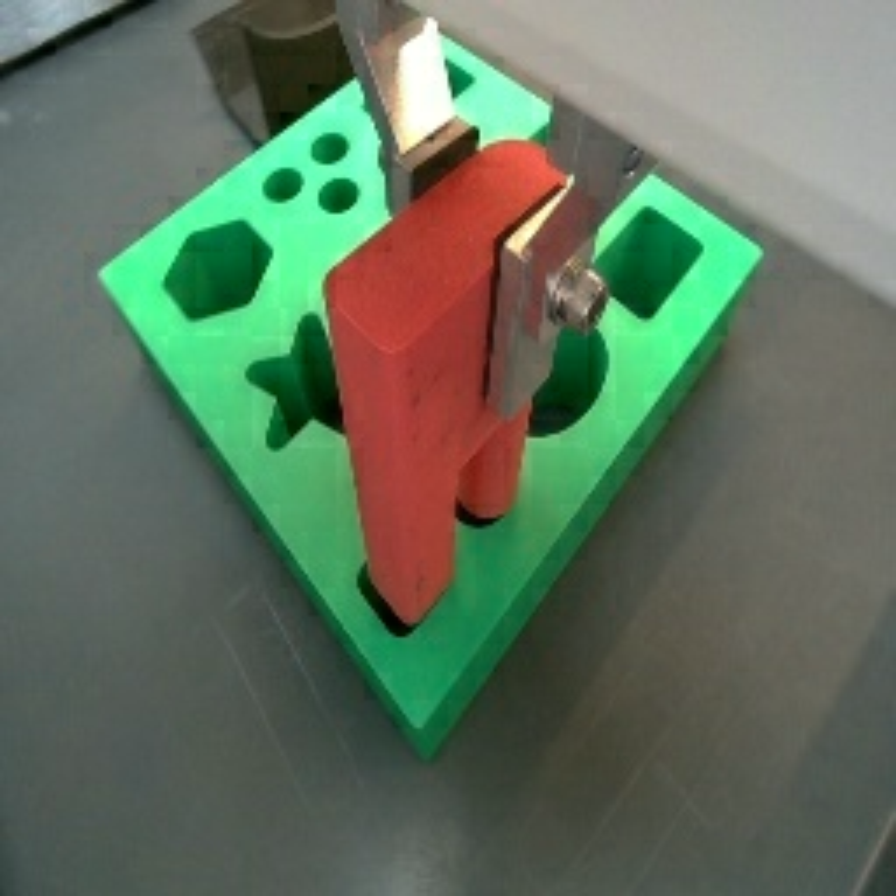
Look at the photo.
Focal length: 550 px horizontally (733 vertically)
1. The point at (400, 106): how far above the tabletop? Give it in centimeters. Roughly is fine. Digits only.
16
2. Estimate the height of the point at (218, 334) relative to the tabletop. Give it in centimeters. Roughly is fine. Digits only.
5
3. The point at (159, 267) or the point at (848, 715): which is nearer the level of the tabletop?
point at (848, 715)
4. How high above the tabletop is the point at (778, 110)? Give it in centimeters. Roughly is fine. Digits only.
20
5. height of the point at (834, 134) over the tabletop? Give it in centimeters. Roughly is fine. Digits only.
20
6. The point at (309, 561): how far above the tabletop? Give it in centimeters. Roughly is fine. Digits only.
5
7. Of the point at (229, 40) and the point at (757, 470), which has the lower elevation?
point at (757, 470)
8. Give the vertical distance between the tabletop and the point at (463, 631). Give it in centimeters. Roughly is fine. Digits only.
5
